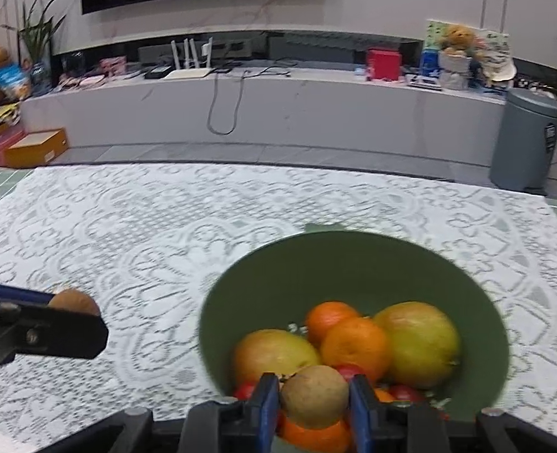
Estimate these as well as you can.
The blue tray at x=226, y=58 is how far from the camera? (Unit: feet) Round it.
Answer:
No blue tray in view, so I can't say.
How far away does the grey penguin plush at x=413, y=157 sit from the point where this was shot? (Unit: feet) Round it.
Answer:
I don't see a grey penguin plush.
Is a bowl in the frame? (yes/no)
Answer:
Yes.
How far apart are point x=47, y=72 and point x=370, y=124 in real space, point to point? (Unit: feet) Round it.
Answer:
Point x=47, y=72 and point x=370, y=124 are 6 feet apart.
